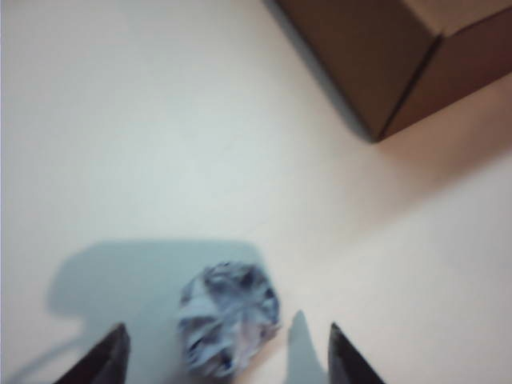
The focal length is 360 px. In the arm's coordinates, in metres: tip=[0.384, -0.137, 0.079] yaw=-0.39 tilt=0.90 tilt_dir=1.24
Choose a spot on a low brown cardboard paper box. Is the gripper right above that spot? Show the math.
Low brown cardboard paper box: at (402, 59)
Spot straight below the gripper: (237, 339)
Offset right in the image ~ 0.052 m
Offset up in the image ~ 0.082 m
Image right, in the arm's axes = (cos(yaw), sin(yaw)) = (cos(-0.39), sin(-0.39)) = (0.925, -0.380)
Image up, in the arm's axes = (-sin(yaw), cos(yaw)) = (0.380, 0.925)
Move = offset right * image right + offset up * image up = 0.052 * (0.925, -0.380) + 0.082 * (0.380, 0.925) = (0.079, 0.056) m
New position = tip + move = (0.384, -0.137) + (0.079, 0.056) = (0.463, -0.081) m
Distance to move = sqrt(0.079**2 + 0.056**2) = 0.097 m
Lined up (within 0.02 m)? 0.097 >= 0.02, so no
